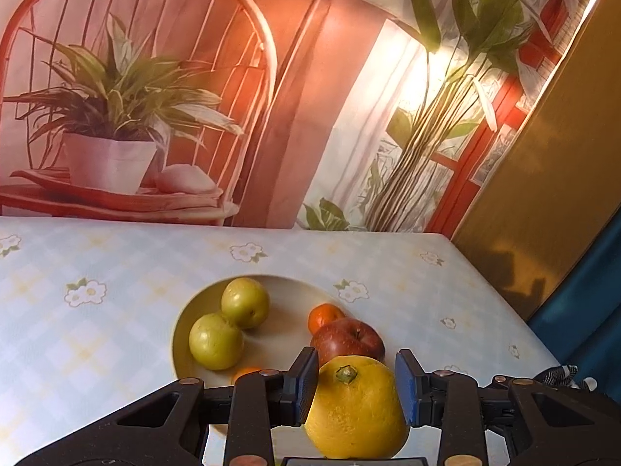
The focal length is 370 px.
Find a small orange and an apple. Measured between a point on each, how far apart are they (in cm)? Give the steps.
Small orange: pixel (320, 313), depth ≈ 34.7 cm
Apple: pixel (342, 337), depth ≈ 29.5 cm
Gap across the image ≈ 2.6 cm
Depth gap = 34.7 - 29.5 = 5.2 cm
Distance = sqrt(gap across the image^2 + depth gap^2) = sqrt(2.6^2 + 5.2^2) = 5.8 cm
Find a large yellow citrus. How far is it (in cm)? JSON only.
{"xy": [355, 417], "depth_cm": 14.8}
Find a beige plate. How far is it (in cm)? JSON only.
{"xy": [274, 344], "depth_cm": 33.2}
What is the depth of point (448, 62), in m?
0.508
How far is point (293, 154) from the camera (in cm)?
53.2
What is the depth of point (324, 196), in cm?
62.0
